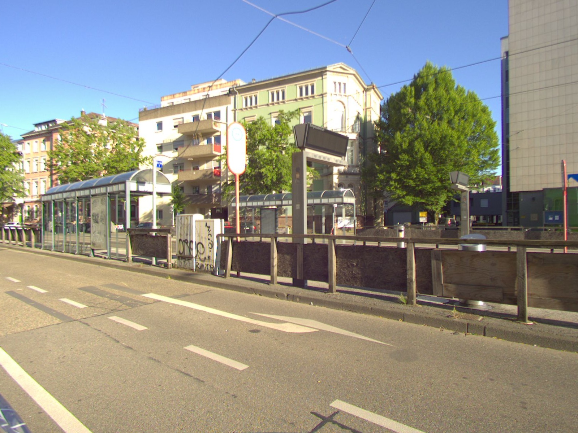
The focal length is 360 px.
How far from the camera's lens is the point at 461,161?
112 ft

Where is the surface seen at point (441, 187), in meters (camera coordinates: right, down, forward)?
(12.52, -2.35, 30.23)

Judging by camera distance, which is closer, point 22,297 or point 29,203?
point 22,297

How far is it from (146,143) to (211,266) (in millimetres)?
42559

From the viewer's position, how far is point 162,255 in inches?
392

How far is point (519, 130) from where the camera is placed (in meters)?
34.2

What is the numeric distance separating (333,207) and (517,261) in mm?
15711

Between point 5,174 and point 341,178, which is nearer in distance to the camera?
point 341,178

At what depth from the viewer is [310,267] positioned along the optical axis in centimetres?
688

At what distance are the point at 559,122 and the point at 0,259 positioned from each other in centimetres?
4077

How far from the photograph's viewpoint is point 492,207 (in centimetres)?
6497

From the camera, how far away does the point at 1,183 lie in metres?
51.7

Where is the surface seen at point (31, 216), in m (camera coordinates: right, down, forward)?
(-42.67, -0.03, 58.05)

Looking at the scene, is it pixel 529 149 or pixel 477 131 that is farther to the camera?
pixel 529 149

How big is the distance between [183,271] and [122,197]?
21.1 feet

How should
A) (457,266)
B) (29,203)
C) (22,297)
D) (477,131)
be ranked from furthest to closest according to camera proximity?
(29,203), (477,131), (22,297), (457,266)

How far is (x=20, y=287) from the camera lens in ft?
26.1

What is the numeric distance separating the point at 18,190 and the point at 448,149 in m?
58.0

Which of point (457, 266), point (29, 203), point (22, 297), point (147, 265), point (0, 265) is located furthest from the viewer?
point (29, 203)

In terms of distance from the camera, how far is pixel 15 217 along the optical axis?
60141mm

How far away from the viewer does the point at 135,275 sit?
9.54m

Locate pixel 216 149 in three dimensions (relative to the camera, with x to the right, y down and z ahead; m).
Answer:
(-8.28, -7.42, 40.49)

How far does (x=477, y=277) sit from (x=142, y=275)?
790 cm
